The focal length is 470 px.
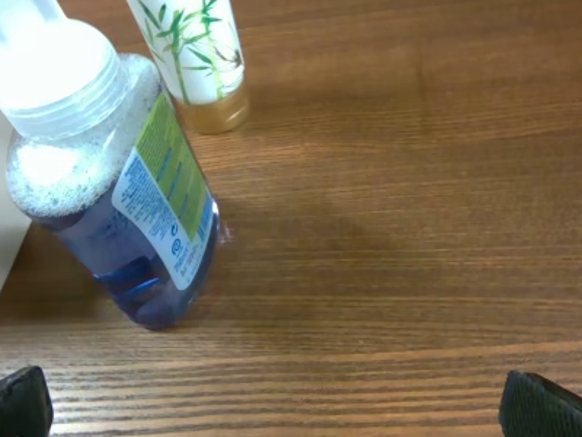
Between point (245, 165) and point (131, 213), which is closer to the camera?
point (131, 213)

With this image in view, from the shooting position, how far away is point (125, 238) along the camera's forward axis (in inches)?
7.03

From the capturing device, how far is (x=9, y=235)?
10.04 inches

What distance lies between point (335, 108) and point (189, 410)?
0.197 meters

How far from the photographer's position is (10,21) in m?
0.138

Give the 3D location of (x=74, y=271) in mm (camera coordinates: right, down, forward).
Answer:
(-118, 29, 257)

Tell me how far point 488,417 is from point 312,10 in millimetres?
315

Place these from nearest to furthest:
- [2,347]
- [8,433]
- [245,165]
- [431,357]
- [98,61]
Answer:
[8,433], [98,61], [431,357], [2,347], [245,165]

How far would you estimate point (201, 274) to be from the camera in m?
0.233

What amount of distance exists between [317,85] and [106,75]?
0.188 meters

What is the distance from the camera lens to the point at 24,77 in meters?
0.144

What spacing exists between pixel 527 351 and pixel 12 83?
8.49 inches

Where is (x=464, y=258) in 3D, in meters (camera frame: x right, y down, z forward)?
(0.083, 0.019, 0.227)

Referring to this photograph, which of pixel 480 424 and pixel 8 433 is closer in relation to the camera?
pixel 8 433

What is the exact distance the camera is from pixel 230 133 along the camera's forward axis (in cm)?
30.6

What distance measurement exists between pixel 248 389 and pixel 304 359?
2.8 cm

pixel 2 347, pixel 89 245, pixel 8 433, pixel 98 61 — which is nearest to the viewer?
pixel 8 433

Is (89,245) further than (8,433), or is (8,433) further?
(89,245)

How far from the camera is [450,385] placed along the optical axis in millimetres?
194

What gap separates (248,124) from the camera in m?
0.308

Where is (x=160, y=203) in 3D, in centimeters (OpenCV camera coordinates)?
(-5.2, -0.6, 18.9)

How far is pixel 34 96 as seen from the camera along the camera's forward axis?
144 mm

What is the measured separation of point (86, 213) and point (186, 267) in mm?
65
